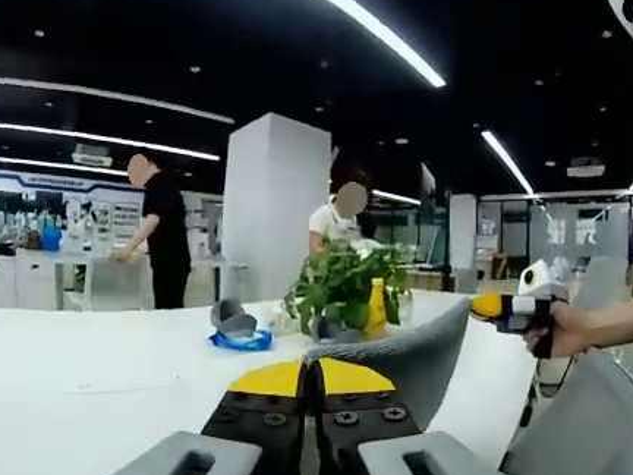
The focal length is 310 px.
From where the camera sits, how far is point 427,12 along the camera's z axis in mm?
1892

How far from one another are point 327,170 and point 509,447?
407.0 centimetres

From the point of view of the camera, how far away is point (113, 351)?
24.68 inches

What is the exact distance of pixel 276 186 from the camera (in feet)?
12.124

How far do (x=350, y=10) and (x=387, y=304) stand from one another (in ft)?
6.020

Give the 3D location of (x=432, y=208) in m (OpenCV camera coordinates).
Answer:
(0.859, -0.204, 2.170)

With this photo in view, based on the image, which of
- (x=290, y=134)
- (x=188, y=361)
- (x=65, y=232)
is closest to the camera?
(x=188, y=361)

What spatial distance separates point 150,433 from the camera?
357 millimetres

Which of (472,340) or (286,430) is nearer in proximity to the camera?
(286,430)

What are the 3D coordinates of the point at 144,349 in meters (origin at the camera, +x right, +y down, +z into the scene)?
(-0.452, 0.302, 0.689)

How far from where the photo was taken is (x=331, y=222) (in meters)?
1.894

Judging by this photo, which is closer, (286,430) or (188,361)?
(286,430)

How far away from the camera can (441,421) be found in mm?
443

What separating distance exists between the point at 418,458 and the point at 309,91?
12.394 ft

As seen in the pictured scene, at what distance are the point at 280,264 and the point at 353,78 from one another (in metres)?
2.295

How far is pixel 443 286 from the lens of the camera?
7.531ft

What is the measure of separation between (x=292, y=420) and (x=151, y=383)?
0.614m

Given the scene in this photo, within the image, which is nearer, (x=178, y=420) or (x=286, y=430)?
(x=286, y=430)

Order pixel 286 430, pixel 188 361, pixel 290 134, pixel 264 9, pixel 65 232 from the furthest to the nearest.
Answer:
pixel 290 134 > pixel 65 232 > pixel 264 9 > pixel 188 361 > pixel 286 430

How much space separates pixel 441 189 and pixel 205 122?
3.579 m

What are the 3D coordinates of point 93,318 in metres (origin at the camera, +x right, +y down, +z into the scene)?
(-0.753, 0.287, 0.822)

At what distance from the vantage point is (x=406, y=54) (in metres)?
2.113

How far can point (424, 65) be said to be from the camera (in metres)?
2.235
